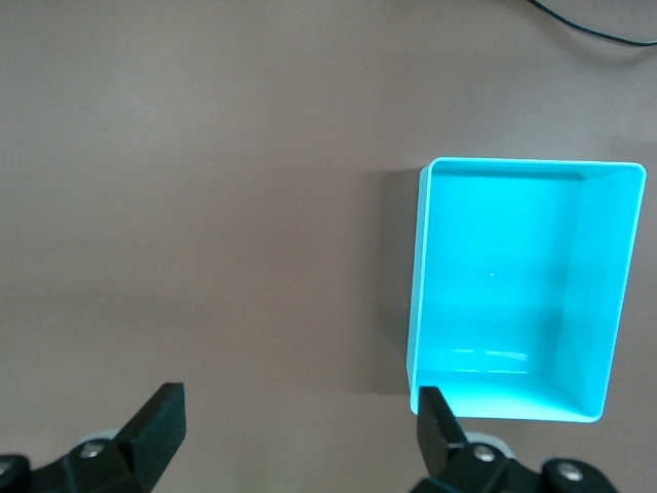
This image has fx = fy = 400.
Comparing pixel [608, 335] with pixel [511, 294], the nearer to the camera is pixel [608, 335].
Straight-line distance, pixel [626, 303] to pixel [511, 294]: 6.6 inches.
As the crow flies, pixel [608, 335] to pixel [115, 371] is 27.5 inches.
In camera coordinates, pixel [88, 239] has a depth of 22.6 inches.
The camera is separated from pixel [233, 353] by 23.8 inches.
